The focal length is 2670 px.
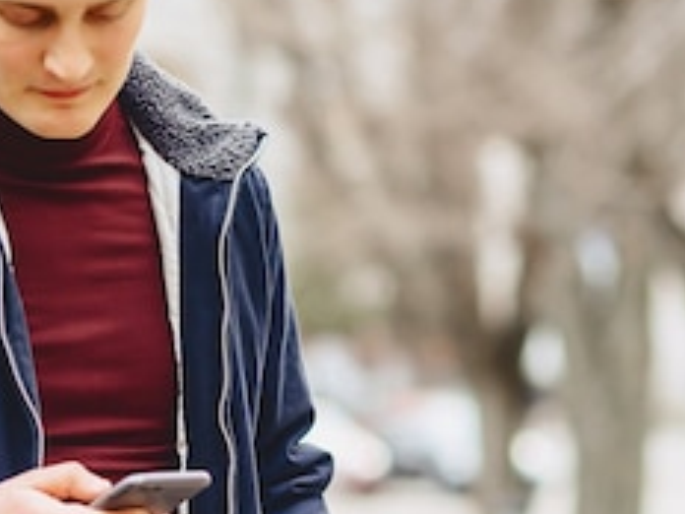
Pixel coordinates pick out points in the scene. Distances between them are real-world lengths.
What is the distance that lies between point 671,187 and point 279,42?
8436 millimetres

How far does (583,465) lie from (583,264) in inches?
71.1

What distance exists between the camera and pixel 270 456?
313cm

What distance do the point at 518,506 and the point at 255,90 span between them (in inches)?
288

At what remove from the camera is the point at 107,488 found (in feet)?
8.27

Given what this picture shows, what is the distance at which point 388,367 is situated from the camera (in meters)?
59.2

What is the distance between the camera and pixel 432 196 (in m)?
23.5

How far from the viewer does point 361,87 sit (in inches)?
938

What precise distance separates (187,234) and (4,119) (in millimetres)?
236

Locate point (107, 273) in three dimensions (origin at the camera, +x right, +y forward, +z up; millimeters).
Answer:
(-254, 2890, -17)

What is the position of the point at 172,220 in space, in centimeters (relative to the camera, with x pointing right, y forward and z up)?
(-19, 292, 4)

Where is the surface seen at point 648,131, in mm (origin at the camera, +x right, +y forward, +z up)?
(1832, 16287, 752)

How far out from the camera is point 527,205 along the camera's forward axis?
23.0 metres

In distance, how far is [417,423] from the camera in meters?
39.3

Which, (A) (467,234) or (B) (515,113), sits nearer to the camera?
(B) (515,113)

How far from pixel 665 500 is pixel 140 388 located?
120 feet

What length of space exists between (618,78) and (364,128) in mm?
9257

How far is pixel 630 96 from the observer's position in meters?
15.8

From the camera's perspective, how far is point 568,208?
68.6 feet
